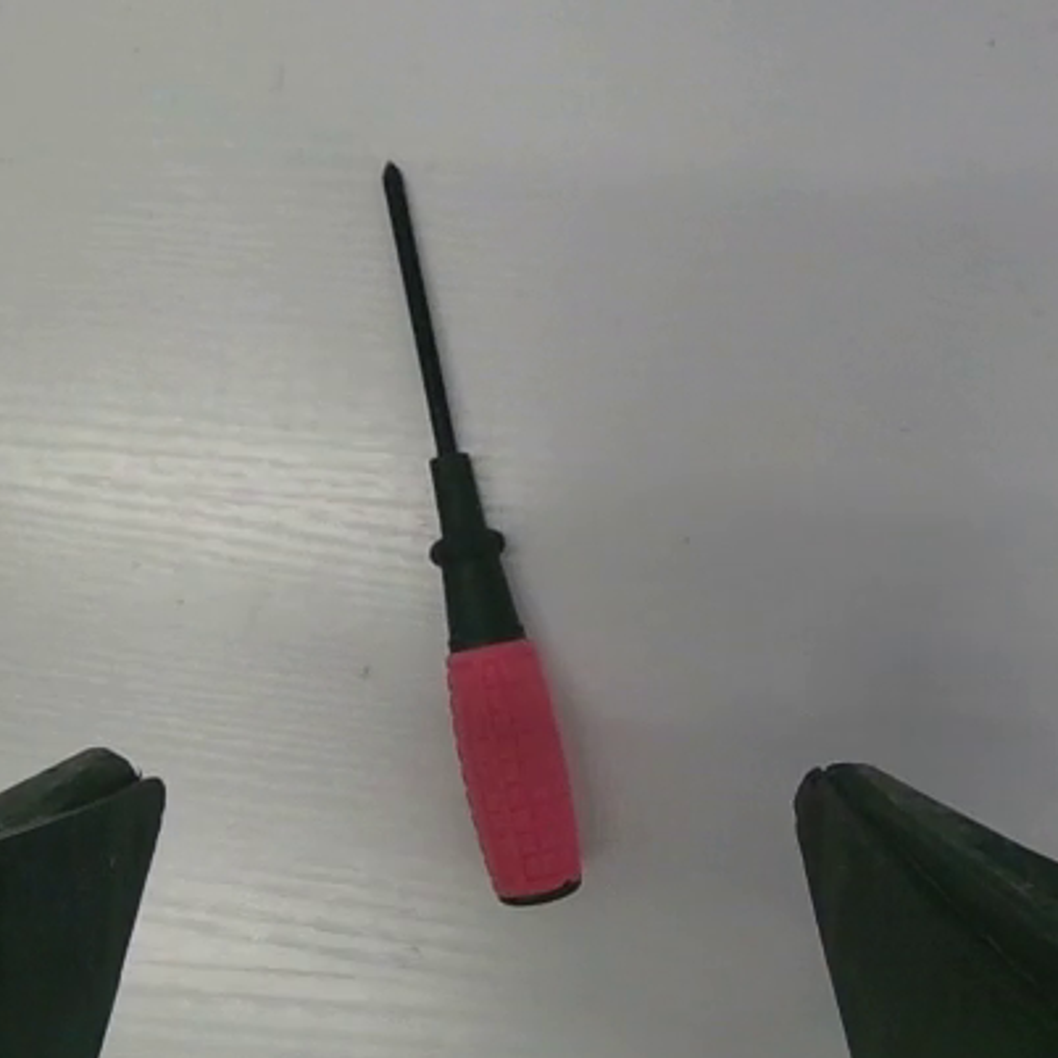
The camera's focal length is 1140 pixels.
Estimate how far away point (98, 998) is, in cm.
12.8
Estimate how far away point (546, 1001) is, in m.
0.26
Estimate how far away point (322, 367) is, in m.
0.25
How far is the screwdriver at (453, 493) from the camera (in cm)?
24.5
